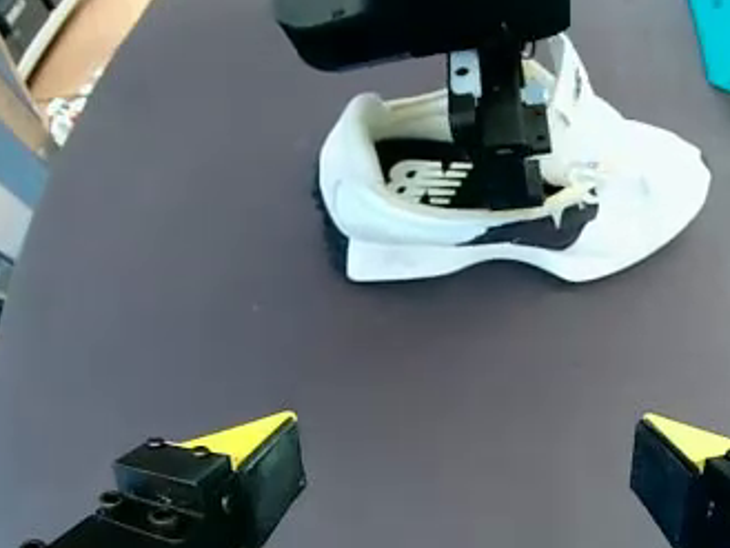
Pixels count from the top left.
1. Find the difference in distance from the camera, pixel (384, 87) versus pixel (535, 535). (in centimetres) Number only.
11.3
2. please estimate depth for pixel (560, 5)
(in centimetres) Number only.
13.1
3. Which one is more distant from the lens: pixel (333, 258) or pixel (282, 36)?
pixel (282, 36)
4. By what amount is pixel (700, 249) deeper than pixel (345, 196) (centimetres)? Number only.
4.1
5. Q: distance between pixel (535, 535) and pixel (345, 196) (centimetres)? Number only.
25.5
